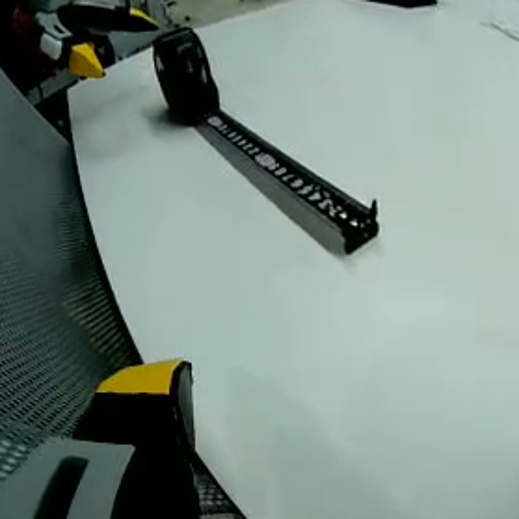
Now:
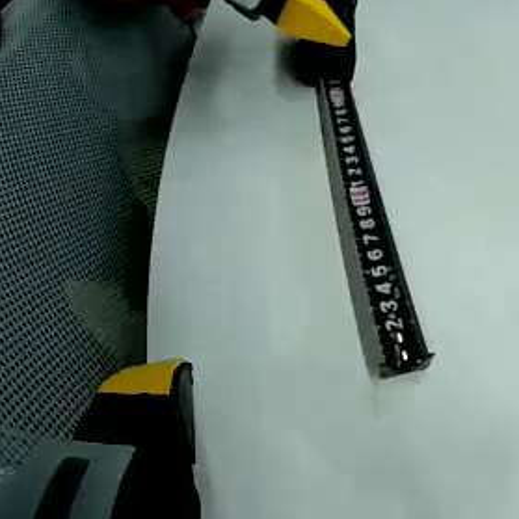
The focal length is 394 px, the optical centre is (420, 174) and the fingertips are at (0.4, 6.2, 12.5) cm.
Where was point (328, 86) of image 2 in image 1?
[204, 118]
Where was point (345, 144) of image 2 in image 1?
[242, 145]
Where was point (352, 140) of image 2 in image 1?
[242, 137]
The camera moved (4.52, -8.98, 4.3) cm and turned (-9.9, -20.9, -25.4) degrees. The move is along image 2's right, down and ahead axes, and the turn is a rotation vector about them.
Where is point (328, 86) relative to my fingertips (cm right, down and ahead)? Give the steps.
Same point in image 1: (204, 118)
Lens distortion: too large to triangulate
Depth by eye ≈ 29.0 cm
Right of the camera ≈ -7.0 cm
Down from the camera ≈ -6.7 cm
Offset = (right, down, depth) - fingertips = (-7.0, -6.7, 29.0) - (0.4, 6.2, 12.5) = (-7.4, -12.9, 16.5) cm
Between the fingers? no
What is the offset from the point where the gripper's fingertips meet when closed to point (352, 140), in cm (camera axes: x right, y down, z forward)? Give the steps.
Same point in image 1: (242, 137)
Lens distortion: too large to triangulate
Depth by eye ≈ 25.4 cm
Right of the camera = (x - centre x) × depth / focal length = (352 - 420) × 25.4 / 394 = -4.4 cm
Down from the camera = (y - centre y) × depth / focal length = (140 - 174) × 25.4 / 394 = -2.2 cm
Offset = (right, down, depth) - fingertips = (-4.4, -2.2, 25.4) - (0.4, 6.2, 12.5) = (-4.8, -8.4, 12.9) cm
Between the fingers? no
